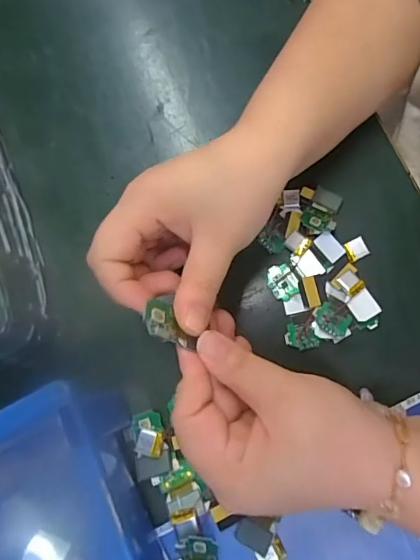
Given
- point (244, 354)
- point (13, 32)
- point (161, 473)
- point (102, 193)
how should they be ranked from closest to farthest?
point (244, 354)
point (161, 473)
point (102, 193)
point (13, 32)

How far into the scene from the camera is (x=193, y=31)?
0.369m

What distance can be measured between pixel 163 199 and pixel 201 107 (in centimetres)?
15.1

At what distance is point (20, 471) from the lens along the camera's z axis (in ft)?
1.036

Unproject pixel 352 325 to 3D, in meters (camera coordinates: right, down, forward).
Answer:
(0.101, 0.030, 0.309)

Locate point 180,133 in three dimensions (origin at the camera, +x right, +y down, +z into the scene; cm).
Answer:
(-2.1, -11.6, 35.2)

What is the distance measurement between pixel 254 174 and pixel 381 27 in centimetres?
14.4

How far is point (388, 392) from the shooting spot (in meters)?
0.302

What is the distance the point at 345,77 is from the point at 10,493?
1.094 ft

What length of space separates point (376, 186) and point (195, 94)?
16.3 cm

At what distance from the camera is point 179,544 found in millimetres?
293

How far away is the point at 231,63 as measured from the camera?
0.362m

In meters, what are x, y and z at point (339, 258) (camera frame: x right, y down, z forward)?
(0.095, -0.017, 0.317)

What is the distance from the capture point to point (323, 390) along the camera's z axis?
235 millimetres

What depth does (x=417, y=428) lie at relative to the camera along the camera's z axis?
0.791 ft

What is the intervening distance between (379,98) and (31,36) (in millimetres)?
290

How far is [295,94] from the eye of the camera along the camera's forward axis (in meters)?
0.266

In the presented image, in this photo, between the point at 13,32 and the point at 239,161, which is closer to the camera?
the point at 239,161

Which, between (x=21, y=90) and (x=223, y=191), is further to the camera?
(x=21, y=90)

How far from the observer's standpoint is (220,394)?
0.803 feet

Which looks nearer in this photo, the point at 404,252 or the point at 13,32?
the point at 404,252

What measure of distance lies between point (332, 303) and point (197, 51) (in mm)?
234

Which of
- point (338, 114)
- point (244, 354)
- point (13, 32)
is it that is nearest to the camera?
point (244, 354)
